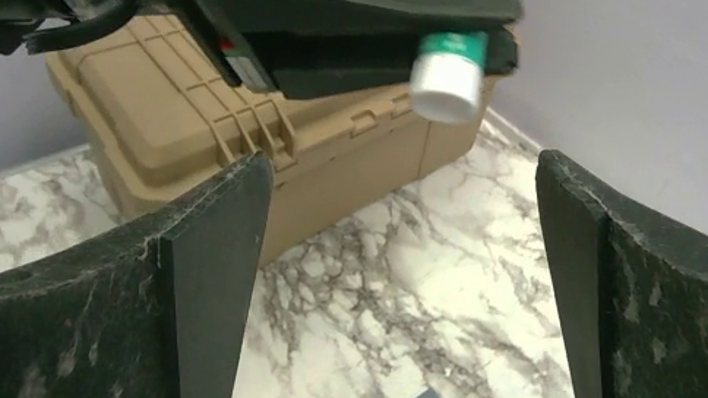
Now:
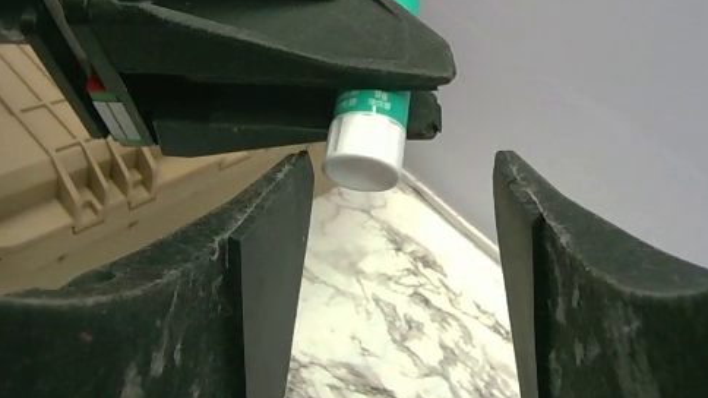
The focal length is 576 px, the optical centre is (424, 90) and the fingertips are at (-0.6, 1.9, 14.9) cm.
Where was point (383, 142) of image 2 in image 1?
[458, 79]
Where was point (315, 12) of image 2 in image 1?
out of view
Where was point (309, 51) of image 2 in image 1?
[390, 4]
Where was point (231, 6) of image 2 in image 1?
out of view
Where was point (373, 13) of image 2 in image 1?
out of view
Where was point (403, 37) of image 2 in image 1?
out of view
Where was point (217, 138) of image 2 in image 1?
[324, 82]
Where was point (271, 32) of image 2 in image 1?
out of view
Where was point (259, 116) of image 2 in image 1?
[355, 61]
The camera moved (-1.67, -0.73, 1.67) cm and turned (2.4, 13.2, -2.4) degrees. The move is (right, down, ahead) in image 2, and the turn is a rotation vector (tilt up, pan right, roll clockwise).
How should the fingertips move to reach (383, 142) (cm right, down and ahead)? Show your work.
Same point in image 1: (458, 79)
Lens distortion: small
With the camera's turn undone = (458, 79) rotated by (-2.4, -13.2, 2.4) degrees = (324, 102)
Disparity in x = 324 - 383 = -59 px
Pixels from centre = 324 - 424 = -100 px
Depth = (focal length · move right - pixels from centre · move ahead) / disparity = (576 · (-1.67) - (-100) · 1.67) / (-59) = (-961.92 - (-167)) / (-59) = -794.92 / (-59) = 13.5 cm
Right of the camera = (x - centre x) · depth / focal length = (383 - 424) · 13.5 / 576 = -1.0 cm
Down from the camera = (y - centre y) · depth / focal length = (142 - 90) · 13.5 / 576 = 1.2 cm
Offset = (right, down, depth) - fingertips = (-1.0, 1.2, 13.5) - (-0.6, 1.9, 14.9) = (-0.4, -0.7, -1.4) cm
Is that point where the fingertips would close? maybe
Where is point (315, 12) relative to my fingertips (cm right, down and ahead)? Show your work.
Same point in image 1: out of view, so can't triangulate
Depth by eye ≈ 14.7 cm
Right of the camera = (x - centre x) · depth / focal length = (315 - 424) · 14.7 / 576 = -2.8 cm
Down from the camera = (y - centre y) · depth / focal length = (12 - 90) · 14.7 / 576 = -2.0 cm
Offset = (right, down, depth) - fingertips = (-2.8, -2.0, 14.7) - (-0.6, 1.9, 14.9) = (-2.2, -3.9, -0.2) cm
Is that point where the fingertips would close? no
